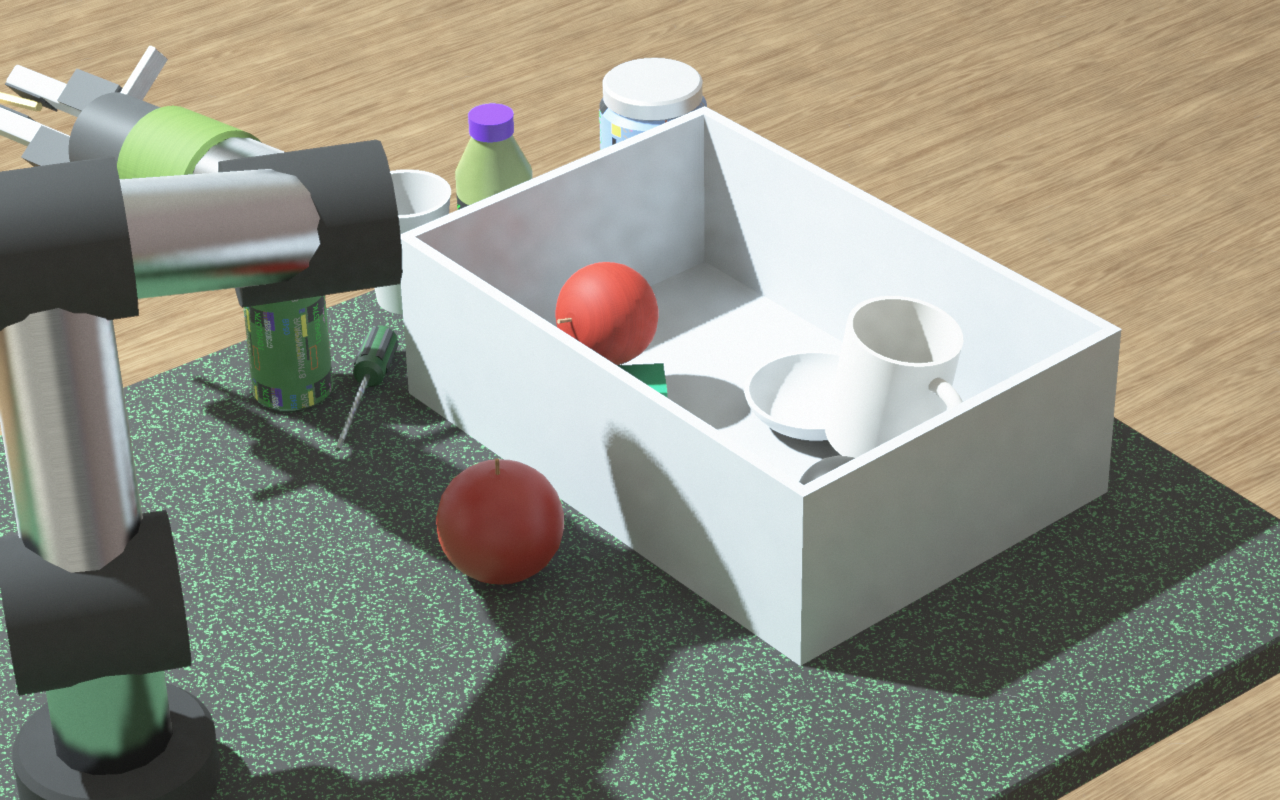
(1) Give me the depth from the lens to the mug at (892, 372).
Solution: The camera is separated from the mug at (892, 372) by 178 cm.
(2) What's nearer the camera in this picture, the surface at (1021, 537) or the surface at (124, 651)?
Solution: The nearer to the camera, of the surface at (1021, 537) and the surface at (124, 651), is the surface at (124, 651).
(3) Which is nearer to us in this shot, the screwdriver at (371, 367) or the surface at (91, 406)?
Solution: Checking the screwdriver at (371, 367) against the surface at (91, 406), the one with less depth is the surface at (91, 406).
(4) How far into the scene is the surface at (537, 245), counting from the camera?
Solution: The surface at (537, 245) is at a depth of 196 cm.
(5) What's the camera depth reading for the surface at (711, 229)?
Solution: The z-distance from the camera to the surface at (711, 229) is 205 cm.
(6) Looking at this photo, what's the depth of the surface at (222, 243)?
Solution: Looking through the camera, the surface at (222, 243) is about 157 cm away.
